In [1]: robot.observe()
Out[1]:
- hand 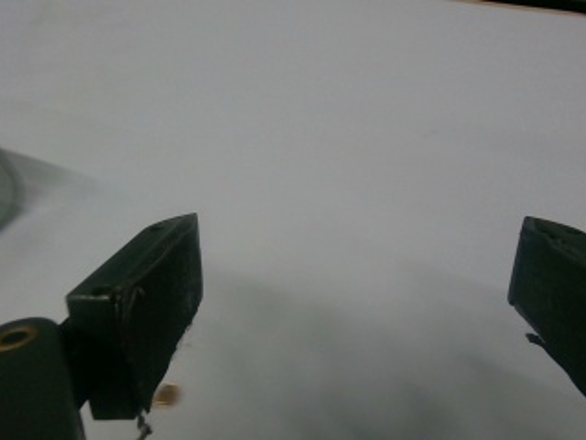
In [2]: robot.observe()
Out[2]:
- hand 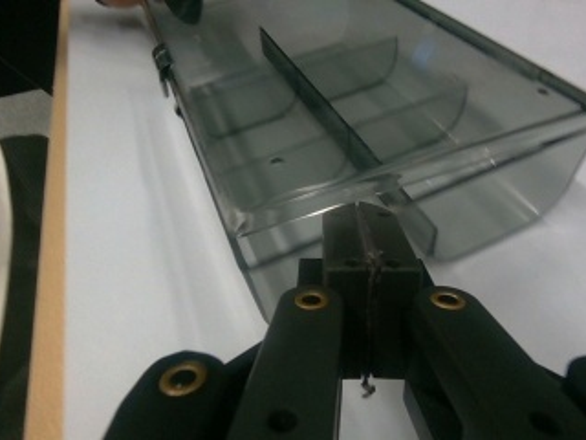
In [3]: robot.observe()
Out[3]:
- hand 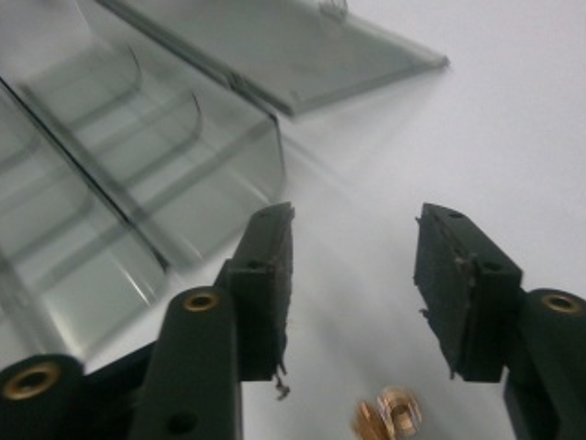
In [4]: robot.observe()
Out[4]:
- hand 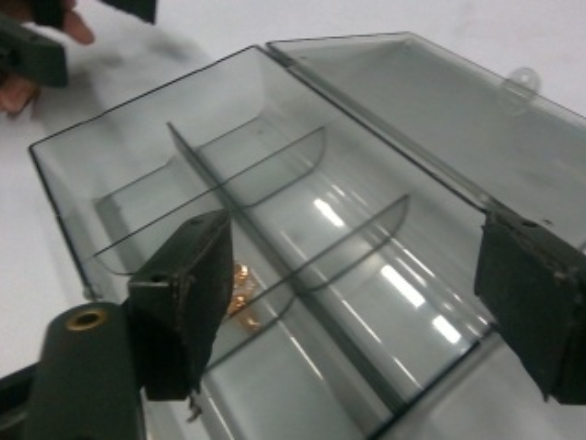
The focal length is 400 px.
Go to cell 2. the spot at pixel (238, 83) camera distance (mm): 243
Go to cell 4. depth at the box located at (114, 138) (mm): 202
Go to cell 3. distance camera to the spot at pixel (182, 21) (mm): 278
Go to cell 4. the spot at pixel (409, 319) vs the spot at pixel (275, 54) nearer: spot at pixel (409, 319)
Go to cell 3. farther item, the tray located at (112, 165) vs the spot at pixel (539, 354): tray located at (112, 165)
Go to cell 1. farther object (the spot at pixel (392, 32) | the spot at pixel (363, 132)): spot at pixel (392, 32)
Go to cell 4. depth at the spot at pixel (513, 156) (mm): 204
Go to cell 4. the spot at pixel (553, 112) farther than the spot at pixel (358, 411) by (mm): 83
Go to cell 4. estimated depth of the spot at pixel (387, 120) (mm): 234
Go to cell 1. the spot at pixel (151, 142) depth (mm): 214
